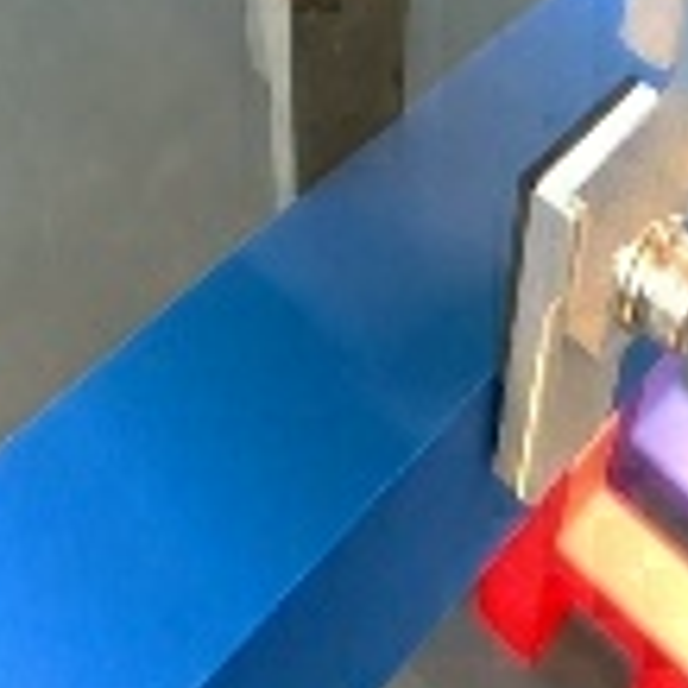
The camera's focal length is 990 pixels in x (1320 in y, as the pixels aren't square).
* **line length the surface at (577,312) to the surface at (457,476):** 1.1 inches
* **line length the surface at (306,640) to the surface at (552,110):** 3.3 inches
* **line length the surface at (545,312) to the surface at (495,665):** 11.8 inches
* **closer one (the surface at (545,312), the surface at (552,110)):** The surface at (545,312)
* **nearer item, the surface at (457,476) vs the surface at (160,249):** The surface at (457,476)
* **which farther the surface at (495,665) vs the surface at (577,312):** The surface at (495,665)
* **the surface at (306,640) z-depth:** 5.1 inches
